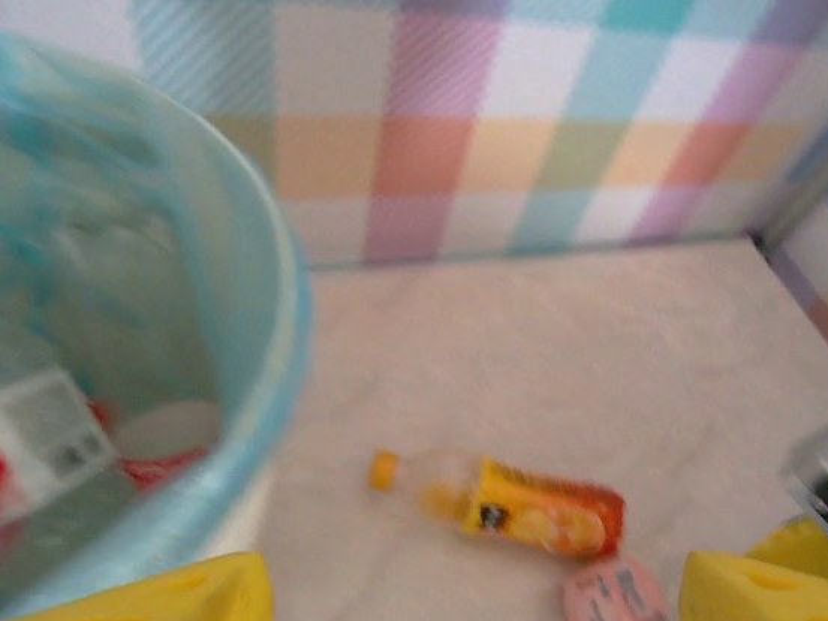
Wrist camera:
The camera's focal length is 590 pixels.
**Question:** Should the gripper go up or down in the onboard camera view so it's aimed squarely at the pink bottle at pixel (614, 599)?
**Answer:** Down

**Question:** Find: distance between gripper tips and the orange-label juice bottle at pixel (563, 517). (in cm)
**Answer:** 37 centimeters

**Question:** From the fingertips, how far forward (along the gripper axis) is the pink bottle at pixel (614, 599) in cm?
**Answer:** 23 centimeters

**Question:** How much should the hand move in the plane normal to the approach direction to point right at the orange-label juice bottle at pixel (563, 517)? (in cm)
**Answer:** 7 centimeters to the right and 23 centimeters down

